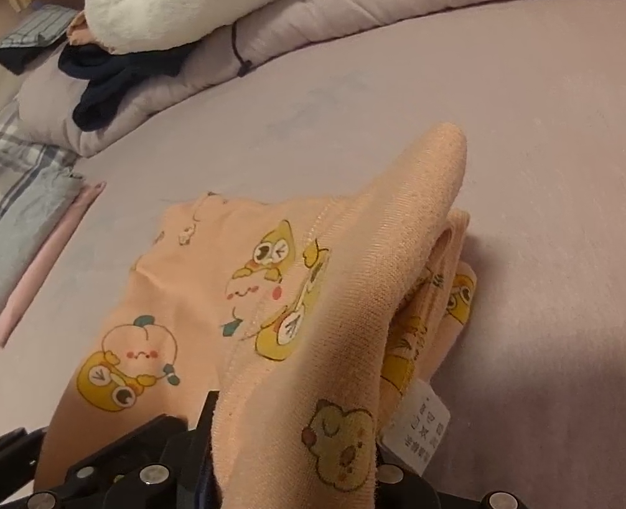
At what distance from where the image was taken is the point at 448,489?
3.42 inches

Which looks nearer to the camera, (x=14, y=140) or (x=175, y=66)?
(x=175, y=66)

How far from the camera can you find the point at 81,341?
0.771ft

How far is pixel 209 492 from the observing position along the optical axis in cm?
6.6

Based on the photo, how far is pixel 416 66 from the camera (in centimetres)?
23.4

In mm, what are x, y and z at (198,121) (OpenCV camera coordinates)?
(-117, -143, 377)

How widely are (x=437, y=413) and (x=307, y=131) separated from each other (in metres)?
0.198

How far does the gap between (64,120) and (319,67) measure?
527 millimetres

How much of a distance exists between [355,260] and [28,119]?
2.685 feet

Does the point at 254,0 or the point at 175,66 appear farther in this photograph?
the point at 175,66

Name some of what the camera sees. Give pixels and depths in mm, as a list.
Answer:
- lilac bed sheet (589, 157): 128 mm
- white care label (421, 426): 95 mm

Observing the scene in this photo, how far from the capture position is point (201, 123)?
1.213 feet

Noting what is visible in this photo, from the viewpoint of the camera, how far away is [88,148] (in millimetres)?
578

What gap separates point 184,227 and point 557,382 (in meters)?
0.164

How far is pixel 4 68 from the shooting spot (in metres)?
0.727

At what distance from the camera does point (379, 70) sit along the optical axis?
0.835 ft

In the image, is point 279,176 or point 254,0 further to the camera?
point 254,0

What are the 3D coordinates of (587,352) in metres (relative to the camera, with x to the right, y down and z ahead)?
(0.082, 0.025, 0.090)
